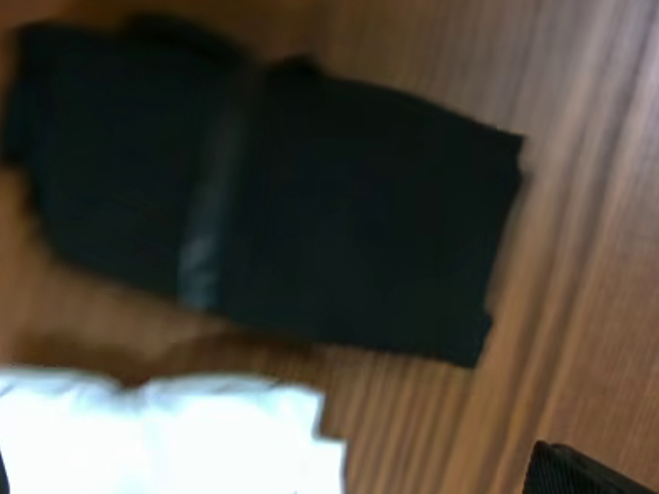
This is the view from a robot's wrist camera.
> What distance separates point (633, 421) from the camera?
Point (633, 421) is at a depth of 0.272 m.
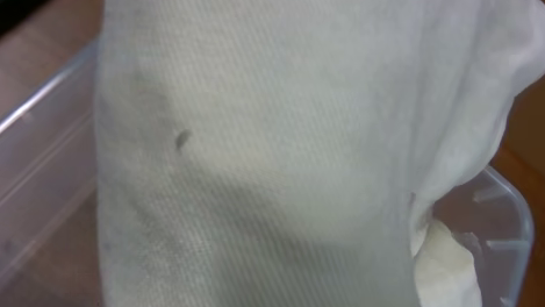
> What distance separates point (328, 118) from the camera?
Point (328, 118) is at a depth of 0.059 m.
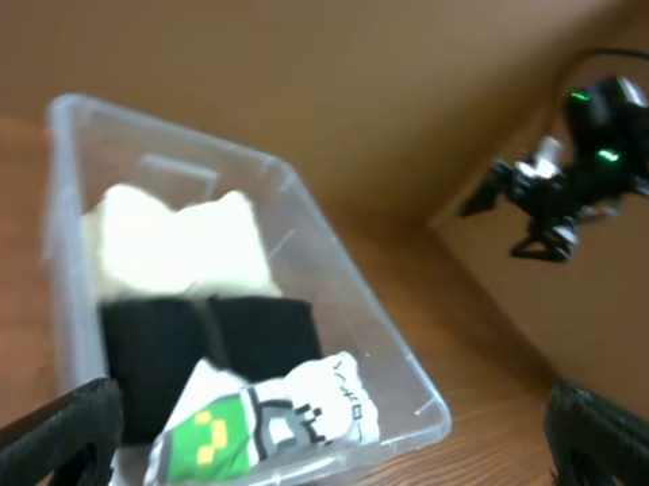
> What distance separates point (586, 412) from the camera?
Point (586, 412) is at a depth of 0.079 m.
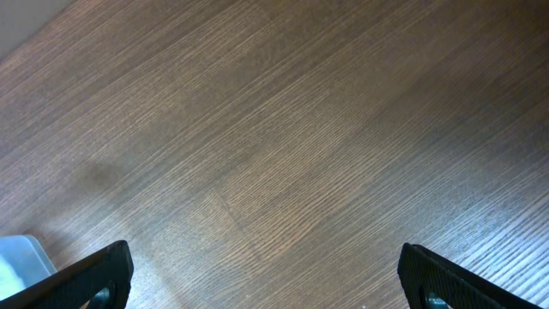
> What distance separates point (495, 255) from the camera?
Point (495, 255) is at a depth of 0.280 m.
